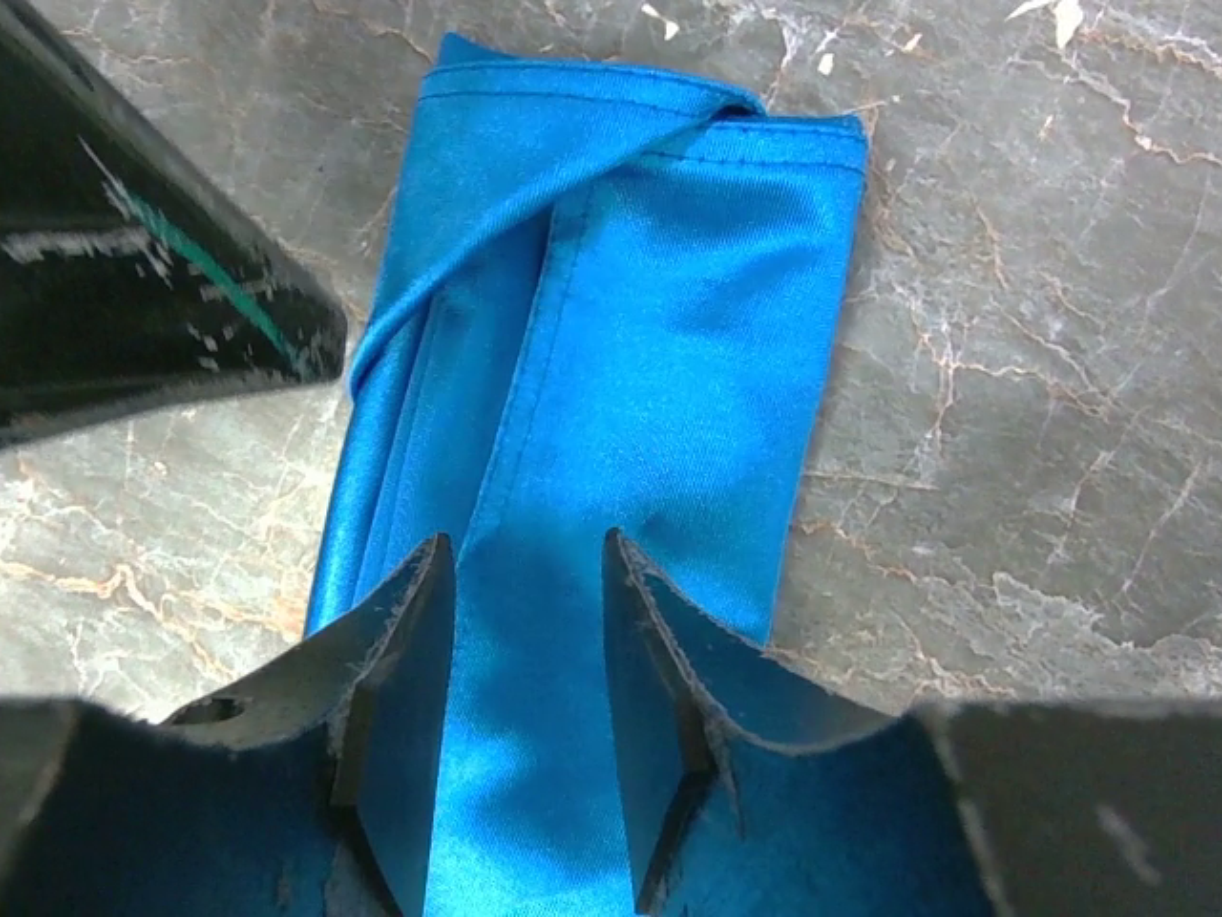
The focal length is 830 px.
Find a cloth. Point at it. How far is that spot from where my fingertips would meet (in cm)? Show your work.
Where the fingertips would meet: at (527, 554), depth ≈ 15.0 cm
Cloth: at (589, 373), depth ≈ 16.7 cm
Ahead = object depth - fingertip depth = 16.7 - 15.0 = 1.7 cm
Right of the fingertips ≈ 1.2 cm
Down from the fingertips ≈ -3.4 cm
Straight-line distance = √(ahead² + right² + down²) = √(1.7² + 1.2² + (-3.4)²) = 4.0 cm
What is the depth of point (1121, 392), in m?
0.15
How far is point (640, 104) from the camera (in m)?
0.15
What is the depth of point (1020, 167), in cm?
15.4
